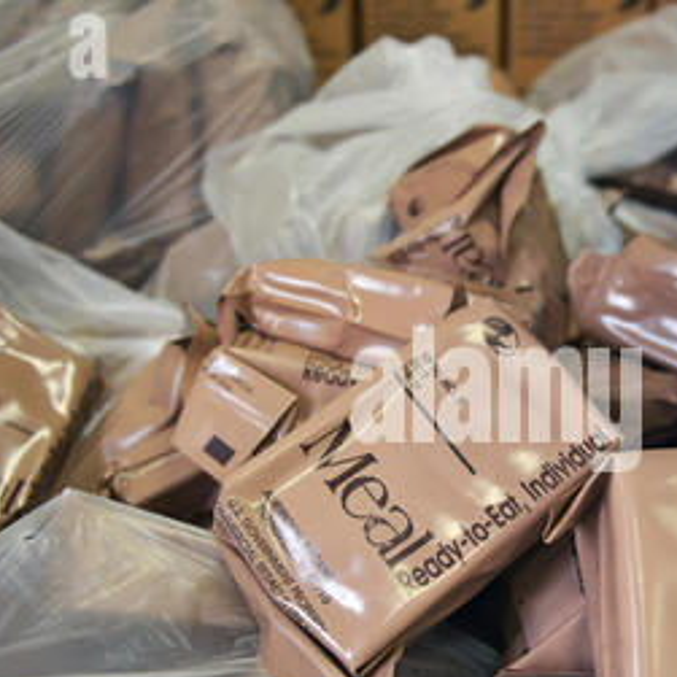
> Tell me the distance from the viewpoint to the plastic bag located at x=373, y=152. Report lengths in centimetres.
Maybe 97.4 cm.
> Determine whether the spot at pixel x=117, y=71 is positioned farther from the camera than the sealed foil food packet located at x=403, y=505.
Yes
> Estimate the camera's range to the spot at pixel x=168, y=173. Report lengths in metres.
Roughly 1.023 m from the viewpoint.
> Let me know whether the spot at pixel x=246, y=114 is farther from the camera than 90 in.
No
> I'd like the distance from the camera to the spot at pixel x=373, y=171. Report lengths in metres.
Its depth is about 0.963 m.
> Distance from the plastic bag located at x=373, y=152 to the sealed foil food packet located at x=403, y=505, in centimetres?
approx 46.2 cm
